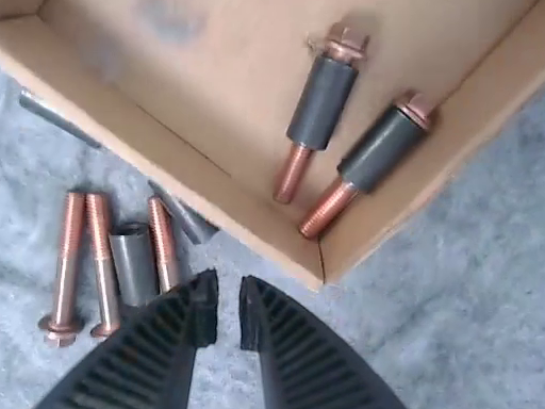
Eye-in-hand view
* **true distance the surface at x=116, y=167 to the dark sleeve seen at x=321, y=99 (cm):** 9.4
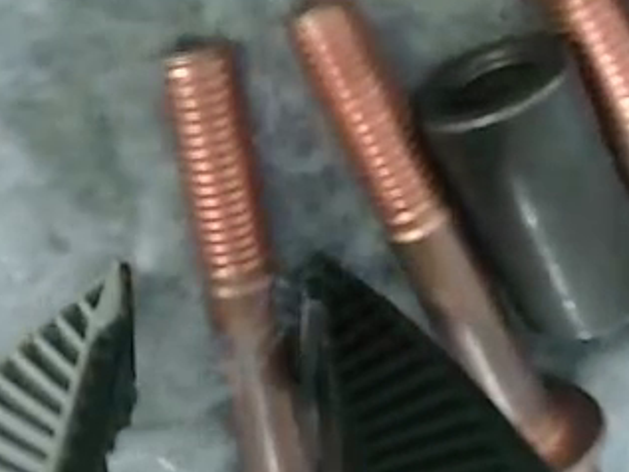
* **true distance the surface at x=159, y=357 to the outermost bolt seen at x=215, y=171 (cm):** 3.1
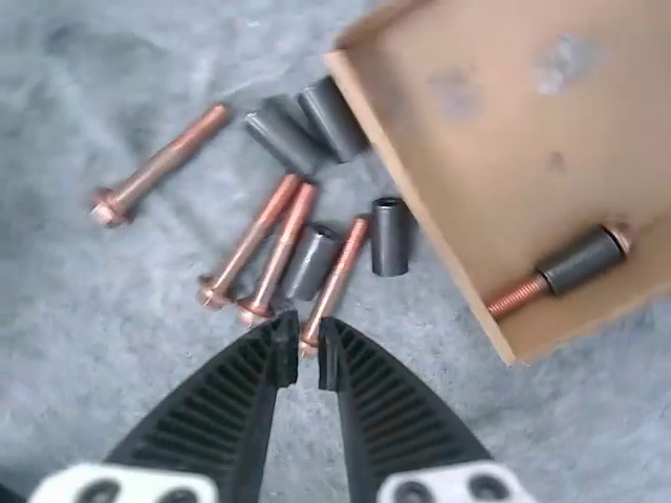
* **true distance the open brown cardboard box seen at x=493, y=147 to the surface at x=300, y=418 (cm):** 18.0
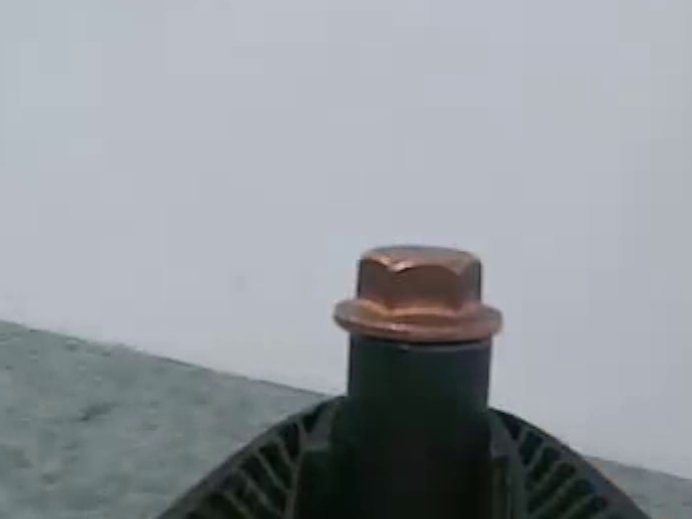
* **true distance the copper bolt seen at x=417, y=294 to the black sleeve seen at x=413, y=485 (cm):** 2.4
